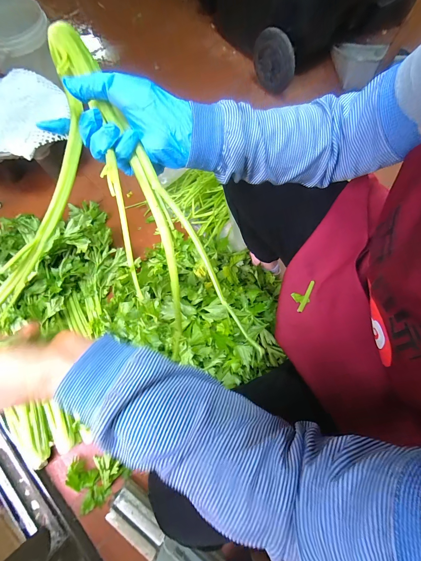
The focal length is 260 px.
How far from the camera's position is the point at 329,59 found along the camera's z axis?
3.553 feet

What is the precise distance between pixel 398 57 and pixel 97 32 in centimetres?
132.3

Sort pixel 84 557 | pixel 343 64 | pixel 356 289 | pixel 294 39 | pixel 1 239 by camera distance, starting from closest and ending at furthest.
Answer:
pixel 356 289 → pixel 84 557 → pixel 1 239 → pixel 294 39 → pixel 343 64

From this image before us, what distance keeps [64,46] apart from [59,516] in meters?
0.847

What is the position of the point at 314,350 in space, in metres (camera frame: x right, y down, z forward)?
(0.133, 0.089, 0.334)

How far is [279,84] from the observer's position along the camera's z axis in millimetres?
931

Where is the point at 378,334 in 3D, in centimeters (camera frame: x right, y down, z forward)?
(16.9, 5.5, 26.2)

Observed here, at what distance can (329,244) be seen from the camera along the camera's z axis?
0.375 m

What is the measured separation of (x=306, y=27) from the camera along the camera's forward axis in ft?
2.919

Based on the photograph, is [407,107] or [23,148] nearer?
[407,107]

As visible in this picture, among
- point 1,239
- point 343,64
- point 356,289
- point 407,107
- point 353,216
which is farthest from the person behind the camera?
point 343,64

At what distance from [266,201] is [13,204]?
2.809 ft

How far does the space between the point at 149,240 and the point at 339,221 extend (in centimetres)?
56.1

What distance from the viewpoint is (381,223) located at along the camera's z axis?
0.266m

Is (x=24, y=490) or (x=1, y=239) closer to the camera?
(x=24, y=490)

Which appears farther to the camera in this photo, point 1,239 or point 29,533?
point 1,239

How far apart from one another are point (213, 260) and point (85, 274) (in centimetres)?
35.5

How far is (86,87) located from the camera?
0.845 feet

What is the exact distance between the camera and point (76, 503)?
579mm

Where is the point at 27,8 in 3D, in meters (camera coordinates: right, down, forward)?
(-0.586, -0.872, 0.836)

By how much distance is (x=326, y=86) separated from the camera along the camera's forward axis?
46.49 inches

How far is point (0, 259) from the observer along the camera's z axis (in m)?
0.656

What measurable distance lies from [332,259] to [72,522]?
29.26 inches
